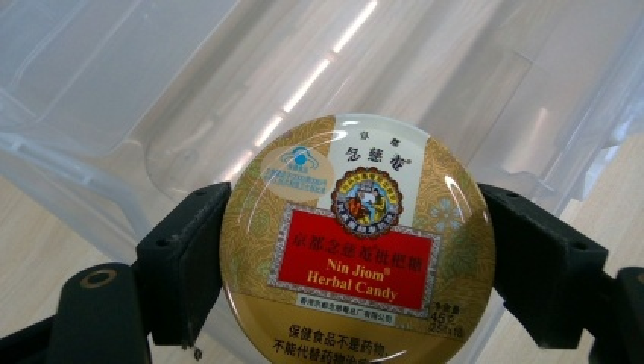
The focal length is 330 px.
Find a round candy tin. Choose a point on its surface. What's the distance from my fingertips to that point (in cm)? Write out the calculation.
Where the fingertips would meet: pixel (350, 204), depth ≈ 11.4 cm
Round candy tin: pixel (359, 243), depth ≈ 7.6 cm
Forward = object depth − fingertip depth = 7.6 − 11.4 = -3.8 cm
Right of the fingertips ≈ -0.1 cm
Down from the fingertips ≈ 0.7 cm
Total distance = √(forward² + right² + down²) = √((-3.8)² + (-0.1)² + 0.7²) = 3.9 cm
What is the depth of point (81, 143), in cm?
21.0
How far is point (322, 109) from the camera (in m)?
0.217
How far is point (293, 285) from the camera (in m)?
0.075
